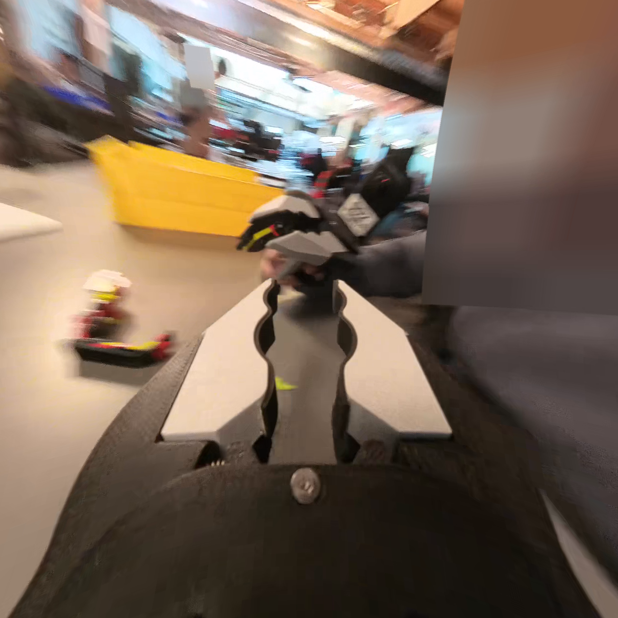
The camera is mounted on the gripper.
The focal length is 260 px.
1. Give the depth of point [88, 470] relative to the camera. (Unit: inches)
2.2 inches
2. What's the distance to point [376, 169] from the camera position (inches)?
10.4 inches
3. Point [369, 289] vs point [217, 427]: is the first one nearer the camera?
no
4. From the viewpoint of this shot, is point [210, 376] under 6 inches away?
yes
5. Please tell me whether point [367, 35] or point [98, 437] is farther from the camera.
point [367, 35]
6. Find the distance between point [367, 35] and point [376, 169]. (Unit: inches)
238.6 inches
